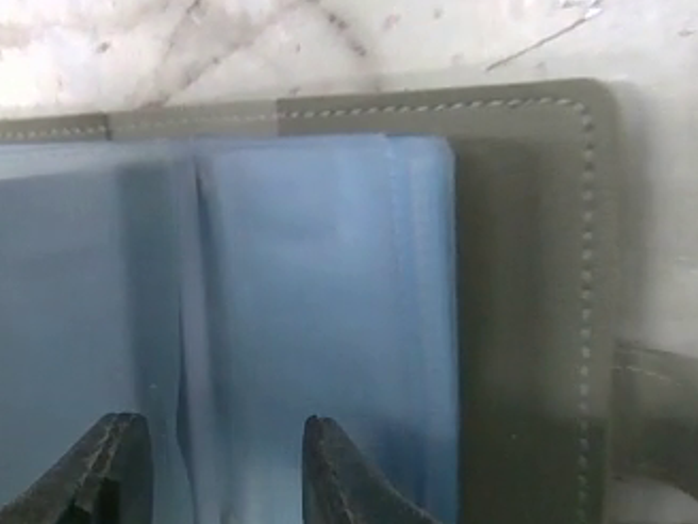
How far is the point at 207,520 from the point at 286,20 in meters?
0.099

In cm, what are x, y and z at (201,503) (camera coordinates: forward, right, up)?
(18.2, -3.0, -4.9)

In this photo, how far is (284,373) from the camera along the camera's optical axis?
0.532 feet

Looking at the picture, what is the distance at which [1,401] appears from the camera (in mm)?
153

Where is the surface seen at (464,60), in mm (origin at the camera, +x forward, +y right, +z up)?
(156, 18, 33)

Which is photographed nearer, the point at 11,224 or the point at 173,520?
the point at 11,224

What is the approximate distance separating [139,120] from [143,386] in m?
0.057

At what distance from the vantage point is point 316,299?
15.5 centimetres

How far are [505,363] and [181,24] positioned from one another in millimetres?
89

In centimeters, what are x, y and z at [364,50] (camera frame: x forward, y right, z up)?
(16.4, 0.2, 3.7)

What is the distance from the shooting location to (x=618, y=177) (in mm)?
147

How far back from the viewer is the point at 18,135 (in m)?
0.208

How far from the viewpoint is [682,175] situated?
0.468ft

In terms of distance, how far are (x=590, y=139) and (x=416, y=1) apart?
37 millimetres

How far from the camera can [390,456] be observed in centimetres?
14.9

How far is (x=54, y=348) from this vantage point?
0.519 ft

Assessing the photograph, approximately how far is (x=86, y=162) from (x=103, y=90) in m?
0.041

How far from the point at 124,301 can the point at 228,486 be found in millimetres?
44

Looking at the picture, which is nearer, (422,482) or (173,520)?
(422,482)

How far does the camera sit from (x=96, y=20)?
0.191 m

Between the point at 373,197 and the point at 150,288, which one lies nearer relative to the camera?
the point at 373,197
